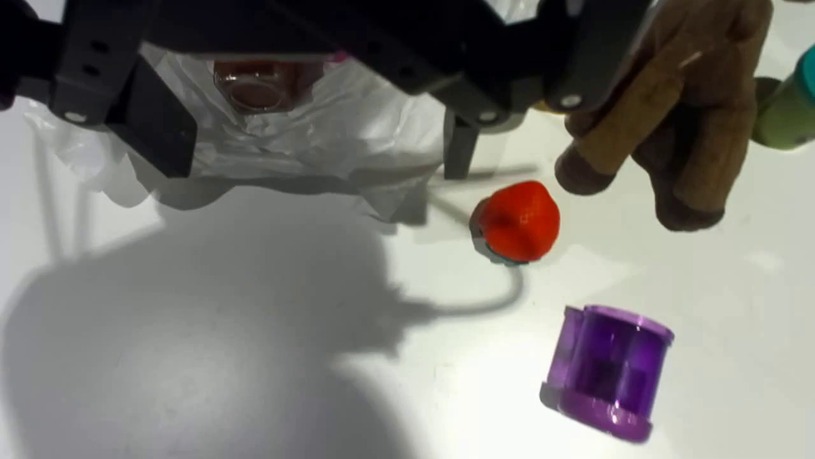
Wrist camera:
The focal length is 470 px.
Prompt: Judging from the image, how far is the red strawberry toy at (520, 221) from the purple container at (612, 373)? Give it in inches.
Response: Measured in 3D, the distance from the red strawberry toy at (520, 221) to the purple container at (612, 373) is 3.5 in.

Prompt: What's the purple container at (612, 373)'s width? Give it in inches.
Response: The width across the purple container at (612, 373) works out to 2.2 in.

